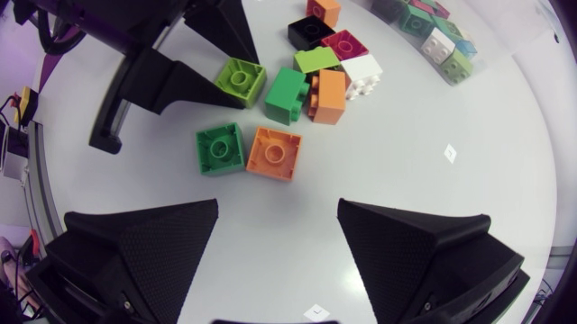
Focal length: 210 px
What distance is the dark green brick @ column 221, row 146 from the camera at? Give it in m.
The camera is 0.148 m from the dark green brick @ column 221, row 146.
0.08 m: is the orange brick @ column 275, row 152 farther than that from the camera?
yes
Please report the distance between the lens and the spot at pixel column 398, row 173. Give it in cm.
About 15.3 cm from the camera.
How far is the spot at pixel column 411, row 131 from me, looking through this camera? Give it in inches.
6.3 in or so.
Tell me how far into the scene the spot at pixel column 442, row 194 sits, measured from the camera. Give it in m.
0.147 m or so.
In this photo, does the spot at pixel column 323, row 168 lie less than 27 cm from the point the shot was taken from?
yes
